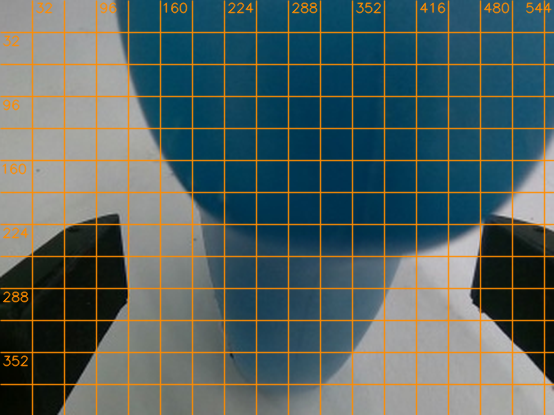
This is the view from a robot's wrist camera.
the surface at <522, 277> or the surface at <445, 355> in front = the surface at <522, 277>
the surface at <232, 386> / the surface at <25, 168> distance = 6.7 in
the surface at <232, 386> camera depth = 6.2 in
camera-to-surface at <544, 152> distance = 9.0 in
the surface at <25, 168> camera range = 8.4 in
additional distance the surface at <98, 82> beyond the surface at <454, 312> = 3.0 in
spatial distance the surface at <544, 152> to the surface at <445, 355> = 5.6 in
